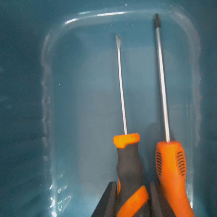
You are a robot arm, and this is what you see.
1. Are my finger tips less than 30 mm off from the dark teal plastic storage box at (86, 98)? True or false?
False
